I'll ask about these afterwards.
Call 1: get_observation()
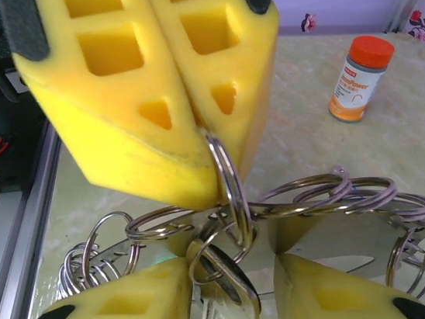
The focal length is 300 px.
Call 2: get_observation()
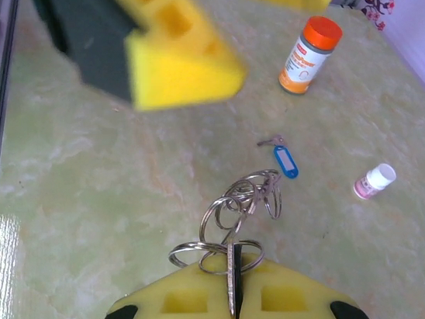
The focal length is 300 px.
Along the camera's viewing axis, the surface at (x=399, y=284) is 13.4 inches out.
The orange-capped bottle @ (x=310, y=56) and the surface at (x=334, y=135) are 4.9 inches apart.
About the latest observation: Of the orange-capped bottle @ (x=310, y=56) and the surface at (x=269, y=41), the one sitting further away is the surface at (x=269, y=41).
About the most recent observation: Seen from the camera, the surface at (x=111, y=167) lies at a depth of 13.2 inches.
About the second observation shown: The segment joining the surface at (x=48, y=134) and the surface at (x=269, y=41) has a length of 15.5 inches.
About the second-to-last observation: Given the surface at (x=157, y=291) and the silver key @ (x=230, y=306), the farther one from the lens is the silver key @ (x=230, y=306).
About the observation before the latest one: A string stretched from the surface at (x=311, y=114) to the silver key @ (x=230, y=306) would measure 15.0 inches.
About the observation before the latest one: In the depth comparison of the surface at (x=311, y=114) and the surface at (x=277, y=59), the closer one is the surface at (x=311, y=114).
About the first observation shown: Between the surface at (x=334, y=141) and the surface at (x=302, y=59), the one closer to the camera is the surface at (x=334, y=141).
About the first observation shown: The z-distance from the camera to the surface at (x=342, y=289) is 2.8 inches.
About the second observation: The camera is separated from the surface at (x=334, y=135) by 17.6 inches.
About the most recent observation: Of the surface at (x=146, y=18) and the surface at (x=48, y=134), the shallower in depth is the surface at (x=146, y=18).
